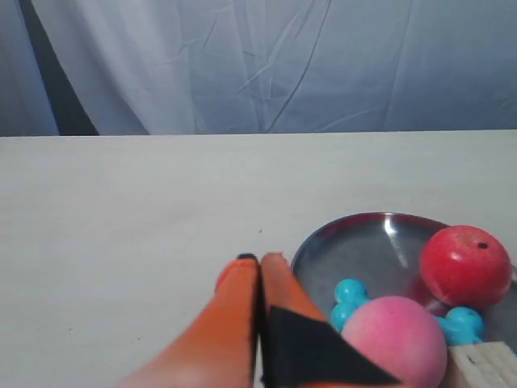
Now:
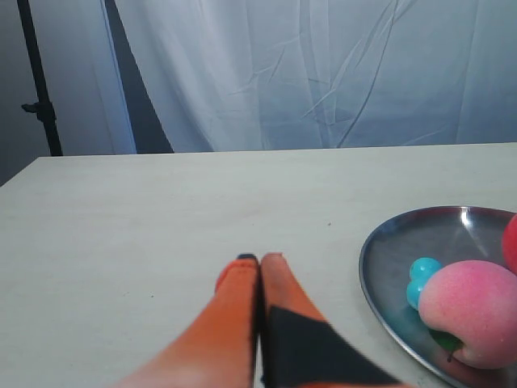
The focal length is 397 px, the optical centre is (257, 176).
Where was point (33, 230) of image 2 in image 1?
out of view
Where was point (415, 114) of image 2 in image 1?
[349, 92]
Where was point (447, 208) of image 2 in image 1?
[372, 215]
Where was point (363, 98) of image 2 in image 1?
[300, 74]
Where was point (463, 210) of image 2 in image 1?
[387, 217]
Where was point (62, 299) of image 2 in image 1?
out of view
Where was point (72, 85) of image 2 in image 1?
out of view
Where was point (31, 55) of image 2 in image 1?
out of view
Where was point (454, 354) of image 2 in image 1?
out of view
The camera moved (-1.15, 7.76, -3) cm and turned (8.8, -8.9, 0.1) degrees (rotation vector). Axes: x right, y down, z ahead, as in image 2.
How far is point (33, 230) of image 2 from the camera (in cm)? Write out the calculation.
Match in image 1: out of view, so can't triangulate
Depth by eye ≈ 49.6 cm
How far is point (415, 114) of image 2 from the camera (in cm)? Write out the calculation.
Match in image 1: (349, 92)
Lens distortion: small
Corrected for the turn = (349, 92) rotated by (-8.8, 8.9, -0.1) degrees = (414, 152)
Disparity in y = 152 − 114 = 38 px
Pixels from centre = 152 − 176 = -24 px
Depth = (focal length × move down − pixels from centre × move ahead) / disparity = (397 × 7.76 − (-24) × (-3)) / 38 = (3080.72 − 72) / 38 = 3008.72 / 38 = 79.2 cm
